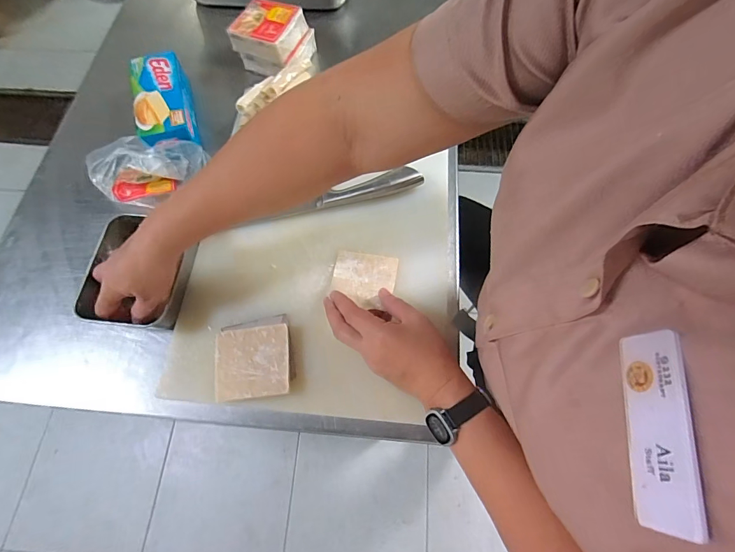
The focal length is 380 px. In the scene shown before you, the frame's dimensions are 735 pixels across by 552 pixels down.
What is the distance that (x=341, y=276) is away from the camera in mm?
447

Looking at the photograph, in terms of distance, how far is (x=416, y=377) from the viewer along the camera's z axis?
357 millimetres

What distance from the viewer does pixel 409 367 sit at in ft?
1.159

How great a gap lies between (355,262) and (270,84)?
27.1cm

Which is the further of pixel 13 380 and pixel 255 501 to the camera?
pixel 255 501

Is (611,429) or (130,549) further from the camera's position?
(130,549)

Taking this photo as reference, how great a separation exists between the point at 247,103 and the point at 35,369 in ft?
1.373

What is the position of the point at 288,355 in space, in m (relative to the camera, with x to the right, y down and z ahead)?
(-0.085, 0.085, 0.403)

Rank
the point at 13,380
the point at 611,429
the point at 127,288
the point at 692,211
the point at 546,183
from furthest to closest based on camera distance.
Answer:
the point at 13,380
the point at 127,288
the point at 546,183
the point at 611,429
the point at 692,211

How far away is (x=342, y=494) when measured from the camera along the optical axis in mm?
1155

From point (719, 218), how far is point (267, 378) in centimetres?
36.9

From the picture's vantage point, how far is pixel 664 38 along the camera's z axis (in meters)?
0.157

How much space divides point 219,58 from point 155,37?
0.112m

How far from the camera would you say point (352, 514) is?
1142 mm

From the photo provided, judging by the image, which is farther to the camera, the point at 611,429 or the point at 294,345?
the point at 294,345

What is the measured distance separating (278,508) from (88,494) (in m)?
0.640

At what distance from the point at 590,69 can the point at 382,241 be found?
1.009 ft

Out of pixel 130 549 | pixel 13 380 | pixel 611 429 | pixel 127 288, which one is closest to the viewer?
pixel 611 429

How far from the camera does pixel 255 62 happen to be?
596mm

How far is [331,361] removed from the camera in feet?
1.363

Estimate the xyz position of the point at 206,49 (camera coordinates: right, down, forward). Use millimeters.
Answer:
(-295, -414, 693)

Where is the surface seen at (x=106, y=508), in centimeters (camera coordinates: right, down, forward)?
(-83.7, 74.3, 119.2)

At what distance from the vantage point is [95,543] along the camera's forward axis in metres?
1.127
